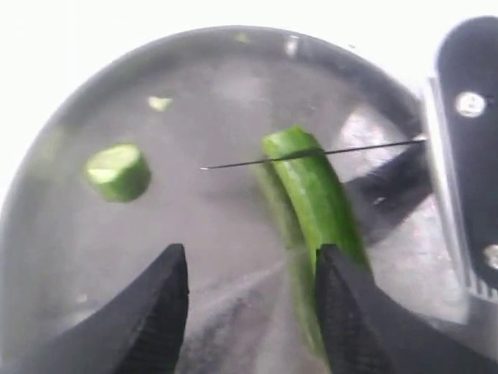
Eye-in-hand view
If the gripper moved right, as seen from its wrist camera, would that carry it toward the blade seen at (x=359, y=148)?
Yes
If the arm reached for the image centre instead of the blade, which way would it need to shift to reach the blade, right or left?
Right
